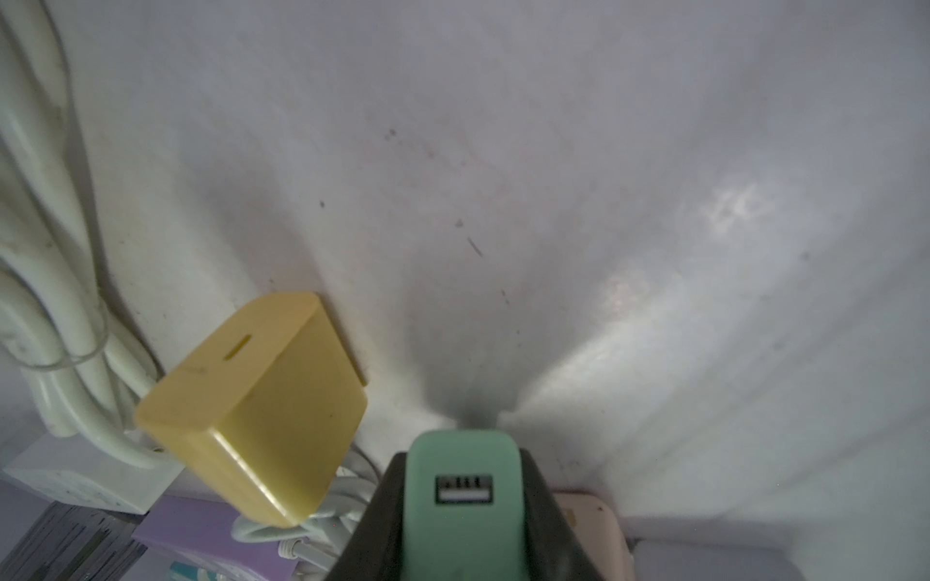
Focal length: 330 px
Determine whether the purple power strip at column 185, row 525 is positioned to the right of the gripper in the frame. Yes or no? No.
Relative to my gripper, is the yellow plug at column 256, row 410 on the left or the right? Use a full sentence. Relative to my fingers, the yellow plug at column 256, row 410 is on my left.
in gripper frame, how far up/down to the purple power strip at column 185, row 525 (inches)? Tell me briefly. Move the gripper 7.7 inches down.
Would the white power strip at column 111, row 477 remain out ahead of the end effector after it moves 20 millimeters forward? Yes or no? Yes.
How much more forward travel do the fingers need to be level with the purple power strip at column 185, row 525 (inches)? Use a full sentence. The forward offset of the purple power strip at column 185, row 525 from the gripper's fingertips along the gripper's axis is 3.7 inches.
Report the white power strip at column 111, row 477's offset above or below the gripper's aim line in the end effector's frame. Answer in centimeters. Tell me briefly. Move 9.1 centimeters down.
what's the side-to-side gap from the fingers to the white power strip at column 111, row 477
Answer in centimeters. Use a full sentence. The sideways correction needed to align the end effector with the white power strip at column 111, row 477 is 20.5 centimeters left.
